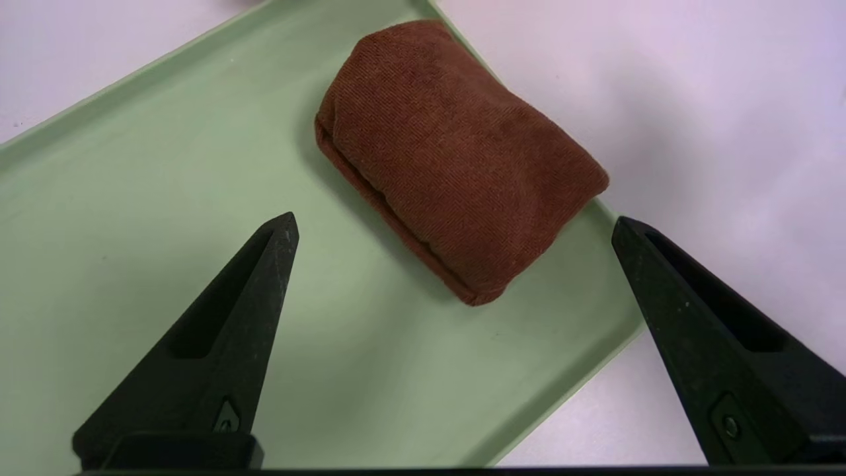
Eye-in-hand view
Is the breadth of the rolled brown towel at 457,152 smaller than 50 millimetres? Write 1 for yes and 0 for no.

0

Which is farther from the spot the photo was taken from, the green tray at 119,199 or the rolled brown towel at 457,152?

The green tray.

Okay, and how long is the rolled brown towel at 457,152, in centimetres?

12.0 centimetres.

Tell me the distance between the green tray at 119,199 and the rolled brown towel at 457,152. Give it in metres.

0.178 metres.

